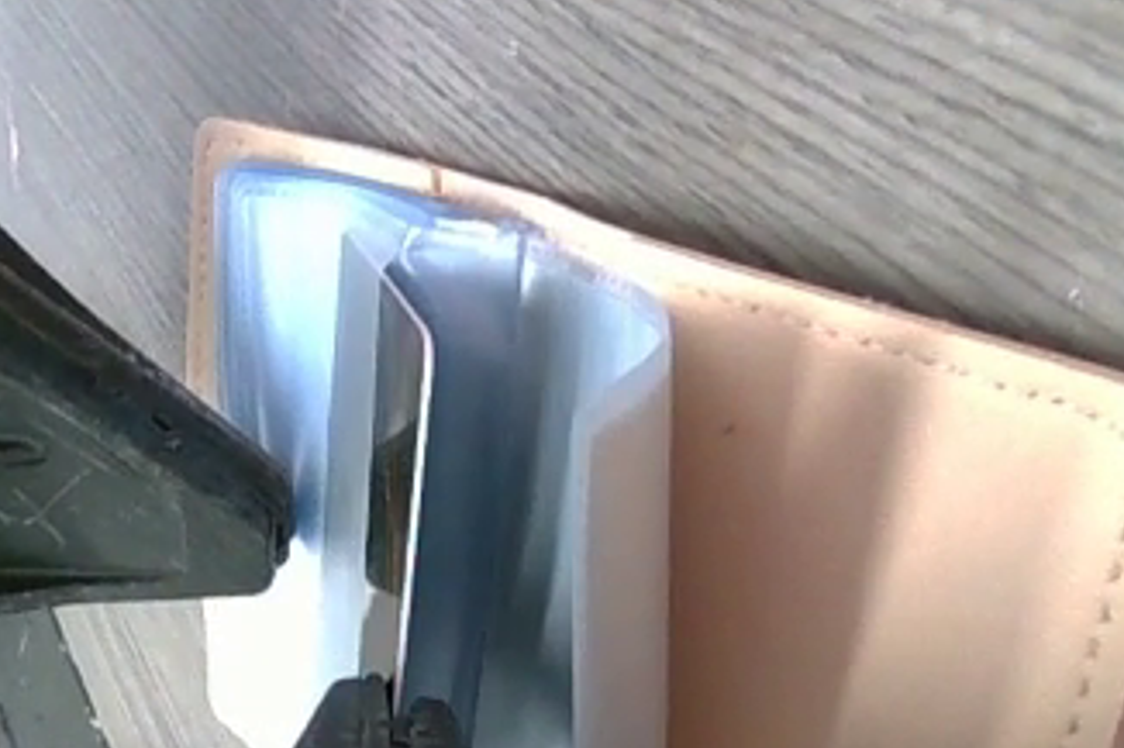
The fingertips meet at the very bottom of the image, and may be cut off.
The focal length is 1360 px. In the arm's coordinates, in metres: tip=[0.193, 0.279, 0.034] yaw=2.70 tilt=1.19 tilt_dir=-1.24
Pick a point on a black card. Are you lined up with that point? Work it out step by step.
Black card: at (387, 470)
Where the gripper would land if lowered vertically: (534, 695)
Error right in the picture: about -0.012 m
Error up in the picture: about 0.026 m
Picture right, in the arm's axes = (cos(yaw), sin(yaw)) = (cos(2.70), sin(2.70)) = (-0.904, 0.427)
Picture up, in the arm's axes = (-sin(yaw), cos(yaw)) = (-0.427, -0.904)
Move = error right * picture right + error up * picture up = -0.012 * (-0.904, 0.427) + 0.026 * (-0.427, -0.904) = (0.000, -0.029) m
Target = tip + move = (0.193, 0.279) + (0.000, -0.029) = (0.193, 0.250) m
Length of the move = sqrt(0.000^2 + (-0.029)^2) = 0.029 m
Lined up (within 0.02 m)? 0.029 >= 0.02, so no
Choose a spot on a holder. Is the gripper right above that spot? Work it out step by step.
Holder: at (891, 625)
Where the gripper would land if lowered vertically: (534, 695)
Error right in the picture: about 0.053 m
Error up in the picture: about 0.019 m
Picture right, in the arm's axes = (cos(yaw), sin(yaw)) = (cos(2.70), sin(2.70)) = (-0.904, 0.427)
Picture up, in the arm's axes = (-sin(yaw), cos(yaw)) = (-0.427, -0.904)
Move = error right * picture right + error up * picture up = 0.053 * (-0.904, 0.427) + 0.019 * (-0.427, -0.904) = (-0.056, 0.005) m
Target = tip + move = (0.193, 0.279) + (-0.056, 0.005) = (0.137, 0.284) m
Length of the move = sqrt((-0.056)^2 + 0.005^2) = 0.056 m
Lined up (within 0.02 m)? 0.056 >= 0.02, so no
